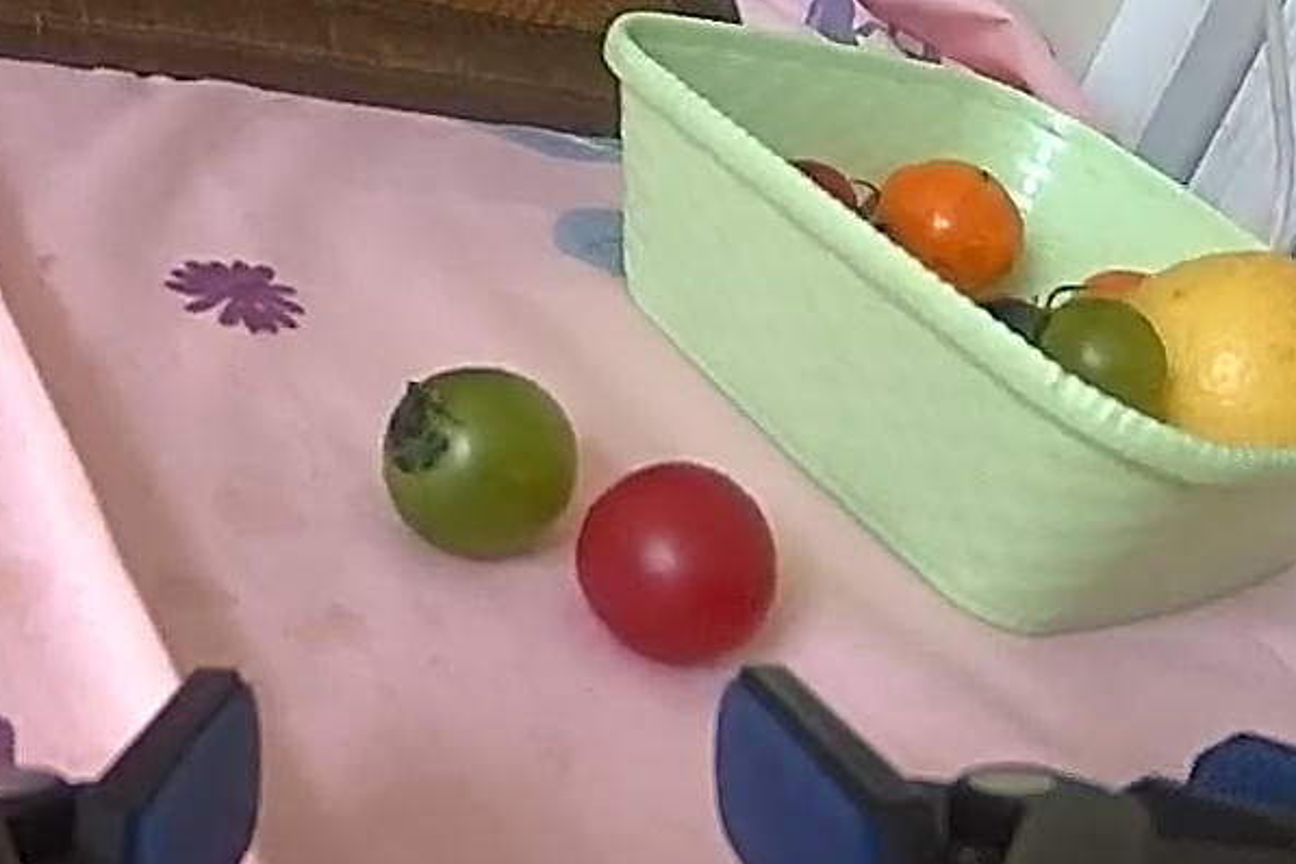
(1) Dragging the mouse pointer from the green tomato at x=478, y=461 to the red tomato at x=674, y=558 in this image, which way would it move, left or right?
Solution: right
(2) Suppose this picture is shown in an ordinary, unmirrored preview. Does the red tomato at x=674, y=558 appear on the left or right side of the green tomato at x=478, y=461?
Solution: right
